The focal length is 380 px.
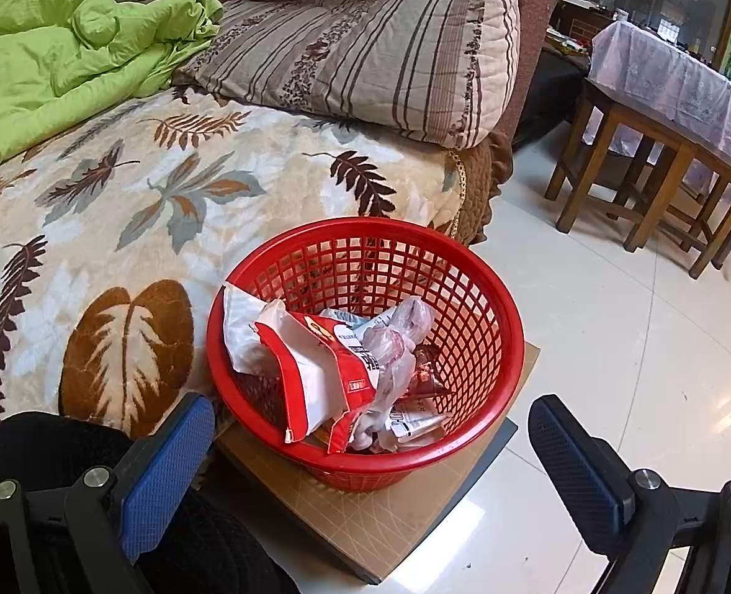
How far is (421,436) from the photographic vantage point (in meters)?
0.292

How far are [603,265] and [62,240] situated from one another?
131.9cm

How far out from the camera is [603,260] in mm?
1076

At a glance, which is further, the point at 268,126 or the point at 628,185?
the point at 628,185

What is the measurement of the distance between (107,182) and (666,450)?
45.44 inches

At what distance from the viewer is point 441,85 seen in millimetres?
397

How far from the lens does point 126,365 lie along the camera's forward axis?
9.09 inches

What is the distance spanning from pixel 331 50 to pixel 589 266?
979mm

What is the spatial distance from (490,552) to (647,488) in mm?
610

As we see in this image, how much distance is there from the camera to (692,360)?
0.813 meters

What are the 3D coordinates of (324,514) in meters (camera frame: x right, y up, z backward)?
(-0.039, -0.204, -0.315)

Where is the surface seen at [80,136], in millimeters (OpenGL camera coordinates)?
(-473, 261, -458)

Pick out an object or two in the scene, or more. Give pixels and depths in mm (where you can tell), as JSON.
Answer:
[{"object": "cardboard sheet", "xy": [378, 527], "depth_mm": 310}, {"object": "cloth-draped counter", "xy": [689, 100]}]

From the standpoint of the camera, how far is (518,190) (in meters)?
1.286

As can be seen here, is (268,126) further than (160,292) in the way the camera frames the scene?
Yes

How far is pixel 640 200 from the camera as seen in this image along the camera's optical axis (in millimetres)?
1076

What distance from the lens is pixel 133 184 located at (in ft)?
1.193

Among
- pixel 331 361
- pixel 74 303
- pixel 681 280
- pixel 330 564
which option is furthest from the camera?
pixel 681 280
